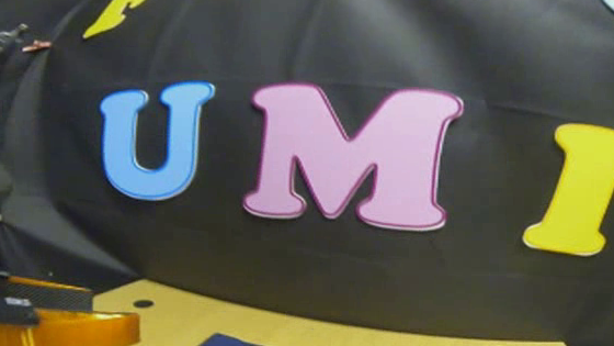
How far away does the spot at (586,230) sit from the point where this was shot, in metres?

0.48 metres.

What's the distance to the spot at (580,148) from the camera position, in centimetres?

46 centimetres.

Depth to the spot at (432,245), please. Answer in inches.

23 inches.

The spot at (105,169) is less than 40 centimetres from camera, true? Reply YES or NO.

NO.

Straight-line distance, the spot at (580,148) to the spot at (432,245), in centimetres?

34 centimetres.

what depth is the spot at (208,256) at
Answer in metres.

0.76 metres.

